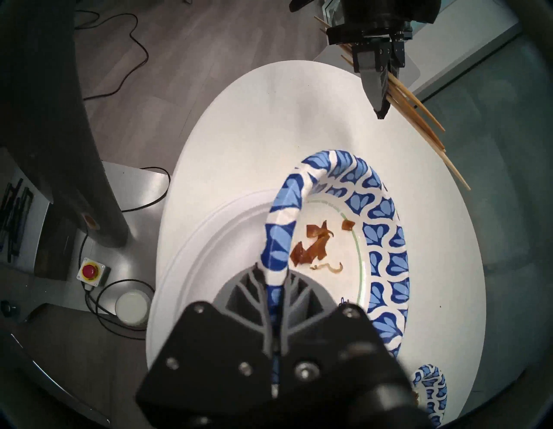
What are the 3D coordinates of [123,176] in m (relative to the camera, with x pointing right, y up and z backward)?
(-0.590, 0.125, -0.762)

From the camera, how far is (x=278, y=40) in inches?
72.63

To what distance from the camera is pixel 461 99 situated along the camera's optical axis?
0.815m

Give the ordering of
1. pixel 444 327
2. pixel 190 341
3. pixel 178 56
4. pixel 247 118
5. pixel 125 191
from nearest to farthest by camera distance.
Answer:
pixel 190 341
pixel 247 118
pixel 444 327
pixel 125 191
pixel 178 56

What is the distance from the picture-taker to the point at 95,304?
1.925 feet

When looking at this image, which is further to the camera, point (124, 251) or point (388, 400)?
point (124, 251)

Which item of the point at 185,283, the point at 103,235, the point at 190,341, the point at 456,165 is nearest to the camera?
the point at 190,341

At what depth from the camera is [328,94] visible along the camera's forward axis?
1.286ft

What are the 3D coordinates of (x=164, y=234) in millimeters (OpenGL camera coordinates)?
(-95, -22, -176)

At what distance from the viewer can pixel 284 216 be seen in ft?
0.350

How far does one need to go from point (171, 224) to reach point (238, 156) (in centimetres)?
10.8

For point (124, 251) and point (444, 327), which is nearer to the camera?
point (444, 327)

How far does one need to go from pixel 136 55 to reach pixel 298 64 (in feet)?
4.253

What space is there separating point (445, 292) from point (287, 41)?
2408mm

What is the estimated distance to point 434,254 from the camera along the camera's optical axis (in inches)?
15.57

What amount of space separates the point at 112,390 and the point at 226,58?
195.7 centimetres

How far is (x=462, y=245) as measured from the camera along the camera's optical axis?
49.7 cm

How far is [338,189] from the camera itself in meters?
0.174

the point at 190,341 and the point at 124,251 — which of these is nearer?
the point at 190,341

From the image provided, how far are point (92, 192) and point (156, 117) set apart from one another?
0.873 metres

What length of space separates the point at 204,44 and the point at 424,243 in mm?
1778

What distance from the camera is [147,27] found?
117.1 cm

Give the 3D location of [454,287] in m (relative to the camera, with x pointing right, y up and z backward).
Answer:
(0.405, -0.177, -0.404)
